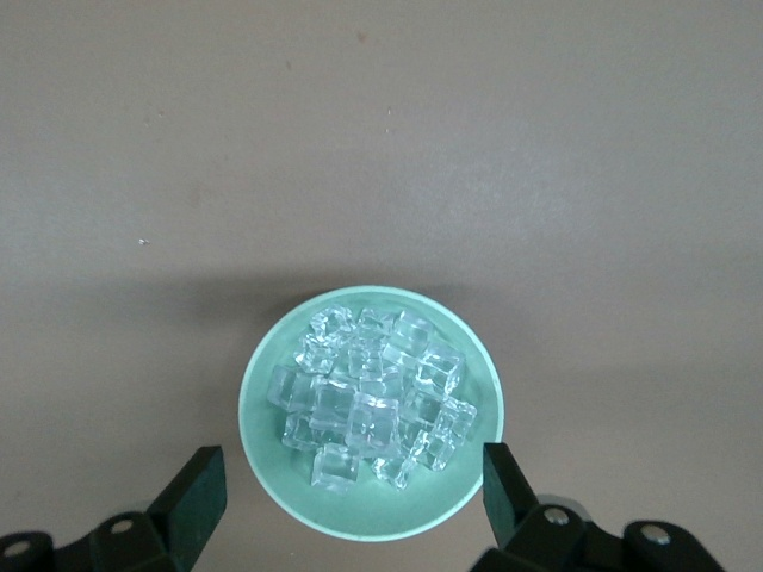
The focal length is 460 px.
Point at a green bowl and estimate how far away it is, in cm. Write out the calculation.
Position in the image: (374, 513)
Endpoints: (319, 529), (420, 295)
Size in the image = √((420 − 319)² + (529 − 295)²) = 255 px
Physical size ≈ 13.5 cm
Distance from the camera = focal length × physical size ÷ size in the image = 460 × 13.5 ÷ 255 = 24.4 cm
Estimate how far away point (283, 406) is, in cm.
25.9
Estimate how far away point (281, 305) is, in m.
0.284
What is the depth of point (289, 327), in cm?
24.0
